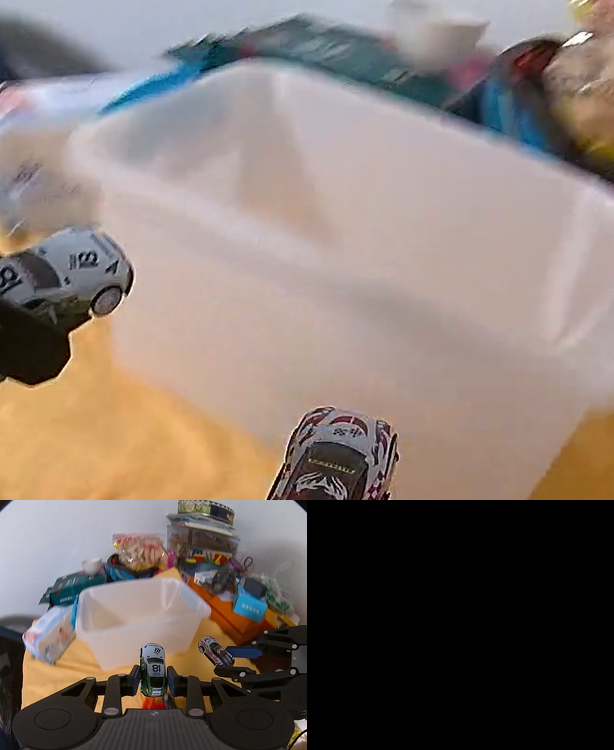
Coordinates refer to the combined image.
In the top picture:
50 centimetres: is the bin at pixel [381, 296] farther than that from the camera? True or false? False
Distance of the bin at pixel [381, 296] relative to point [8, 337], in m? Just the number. 0.14
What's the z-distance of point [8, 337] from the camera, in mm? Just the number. 160
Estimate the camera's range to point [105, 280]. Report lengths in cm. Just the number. 19
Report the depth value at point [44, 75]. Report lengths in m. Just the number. 1.12
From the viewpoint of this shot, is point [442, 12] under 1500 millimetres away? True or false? True
